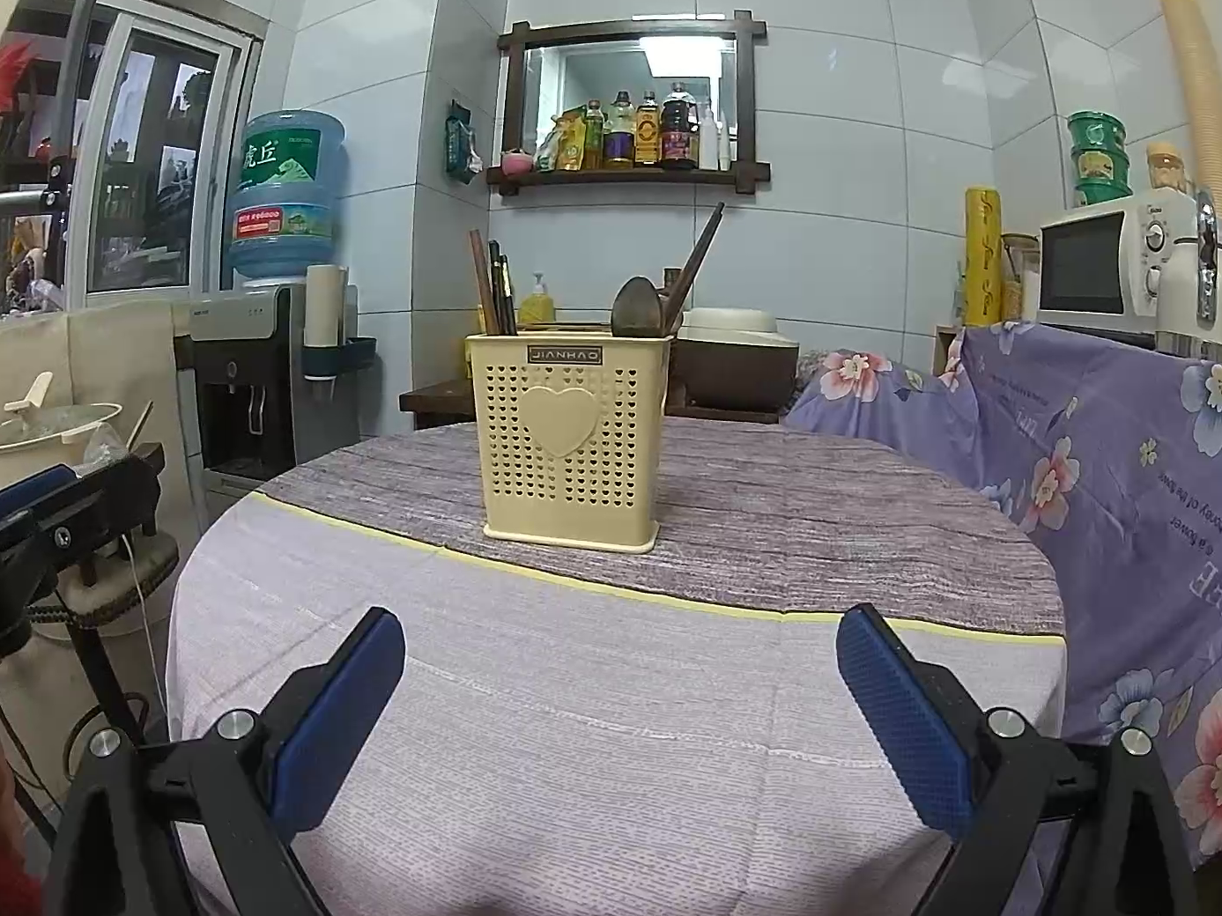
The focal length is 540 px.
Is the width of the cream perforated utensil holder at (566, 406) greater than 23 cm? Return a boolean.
False
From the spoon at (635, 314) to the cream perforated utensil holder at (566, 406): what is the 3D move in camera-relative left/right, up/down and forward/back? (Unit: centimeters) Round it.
5 left, then 6 down, then 2 forward
